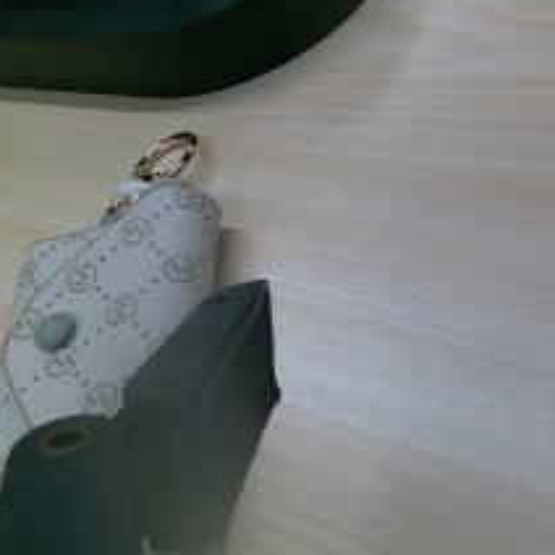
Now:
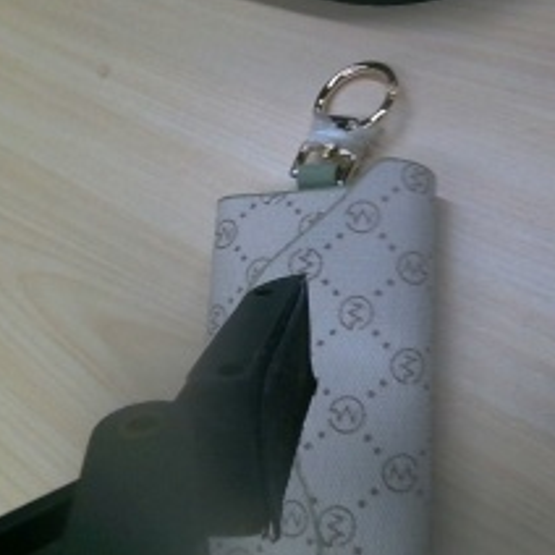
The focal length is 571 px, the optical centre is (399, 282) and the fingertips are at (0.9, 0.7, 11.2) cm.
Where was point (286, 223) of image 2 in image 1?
[75, 251]
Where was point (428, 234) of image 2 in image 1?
[198, 243]
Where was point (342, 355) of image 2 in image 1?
[105, 348]
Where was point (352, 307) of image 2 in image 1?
[118, 306]
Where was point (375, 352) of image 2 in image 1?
[135, 341]
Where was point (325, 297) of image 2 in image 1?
[97, 301]
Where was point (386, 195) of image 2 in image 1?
[158, 212]
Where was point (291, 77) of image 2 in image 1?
[120, 158]
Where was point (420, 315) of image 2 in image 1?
[183, 308]
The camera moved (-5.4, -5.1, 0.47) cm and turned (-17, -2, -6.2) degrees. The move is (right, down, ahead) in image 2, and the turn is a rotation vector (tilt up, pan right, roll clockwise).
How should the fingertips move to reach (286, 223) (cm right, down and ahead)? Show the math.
Same point in image 1: (75, 251)
Lens distortion: small
With the camera's turn undone = (75, 251) rotated by (17, 2, 6.2) degrees = (94, 39)
Shift in x = 94 - 286 = -192 px
Pixels from centre = 94 - 399 = -305 px
Depth = (focal length * move right - pixels from centre * move ahead) / shift = (571 * (-5.4) - (-305) * 0.47) / (-192) = (-3083.4 - (-143.35)) / (-192) = -2940.05 / (-192) = 15.3 cm
Right of the camera = (x - centre x) * depth / focal length = (286 - 399) * 15.3 / 571 = -3.0 cm
Down from the camera = (y - centre y) * depth / focal length = (223 - 282) * 15.3 / 571 = -1.6 cm
From the fingertips = (right, down, depth) - fingertips = (-3.0, -1.6, 15.3) - (0.9, 0.7, 11.2) = (-3.9, -2.3, 4.1) cm
Between the fingers? no
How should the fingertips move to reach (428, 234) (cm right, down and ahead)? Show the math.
Same point in image 1: (198, 243)
Lens distortion: small
With the camera's turn undone = (198, 243) rotated by (17, 2, 6.2) degrees = (222, 43)
Shift in x = 222 - 428 = -206 px
Pixels from centre = 222 - 399 = -177 px
Depth = (focal length * move right - pixels from centre * move ahead) / shift = (571 * (-5.4) - (-177) * 0.47) / (-206) = (-3083.4 - (-83.19)) / (-206) = -3000.21 / (-206) = 14.6 cm
Right of the camera = (x - centre x) * depth / focal length = (428 - 399) * 14.6 / 571 = 0.7 cm
Down from the camera = (y - centre y) * depth / focal length = (234 - 282) * 14.6 / 571 = -1.2 cm
From the fingertips = (right, down, depth) - fingertips = (0.7, -1.2, 14.6) - (0.9, 0.7, 11.2) = (-0.2, -1.9, 3.4) cm
Between the fingers? no
